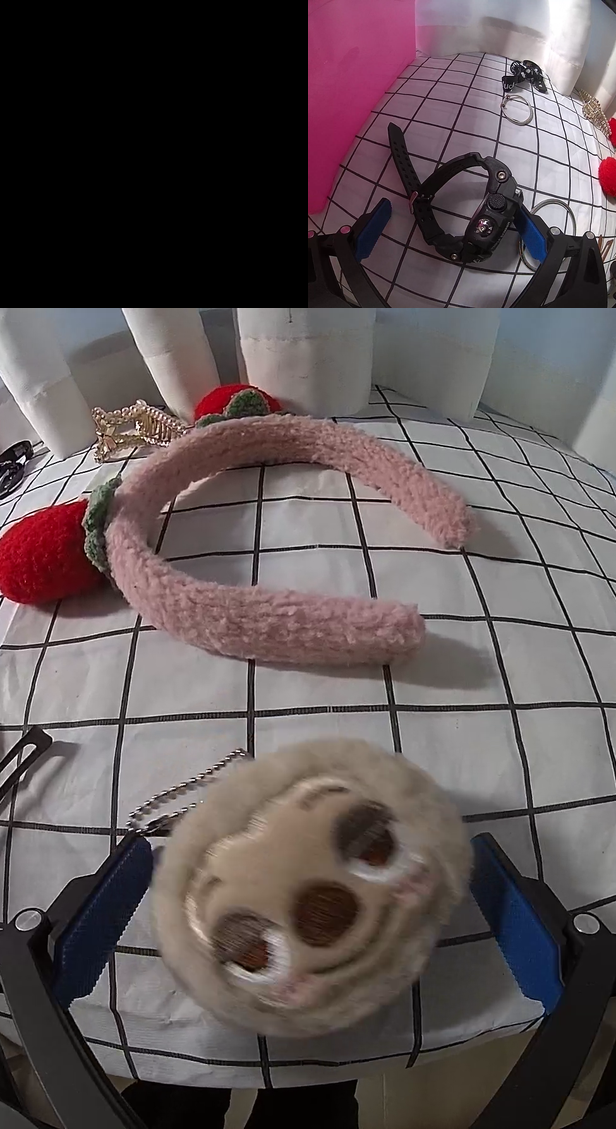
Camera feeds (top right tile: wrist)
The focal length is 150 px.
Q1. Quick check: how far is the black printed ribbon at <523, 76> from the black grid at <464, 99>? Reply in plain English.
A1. ~10.2 cm

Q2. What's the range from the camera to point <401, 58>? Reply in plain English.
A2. Somewhere near 17.1 cm.

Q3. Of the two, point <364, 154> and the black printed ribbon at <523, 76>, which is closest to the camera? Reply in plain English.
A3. The nearer one is point <364, 154>.

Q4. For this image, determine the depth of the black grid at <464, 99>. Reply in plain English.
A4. Around 16.8 cm.

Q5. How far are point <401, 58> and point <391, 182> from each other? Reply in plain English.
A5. Roughly 18.3 cm in a straight line.

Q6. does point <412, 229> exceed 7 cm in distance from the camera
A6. yes

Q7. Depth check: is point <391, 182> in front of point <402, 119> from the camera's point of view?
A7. yes

